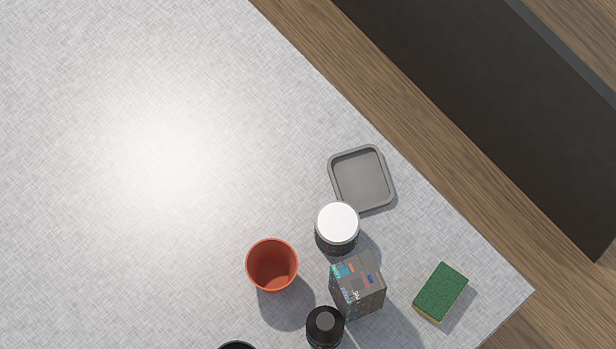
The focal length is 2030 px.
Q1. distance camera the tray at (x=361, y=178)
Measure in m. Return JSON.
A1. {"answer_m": 3.41}

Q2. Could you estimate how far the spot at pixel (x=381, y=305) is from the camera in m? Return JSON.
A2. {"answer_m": 3.32}

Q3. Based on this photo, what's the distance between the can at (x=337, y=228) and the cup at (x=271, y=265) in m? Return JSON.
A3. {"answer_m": 0.16}

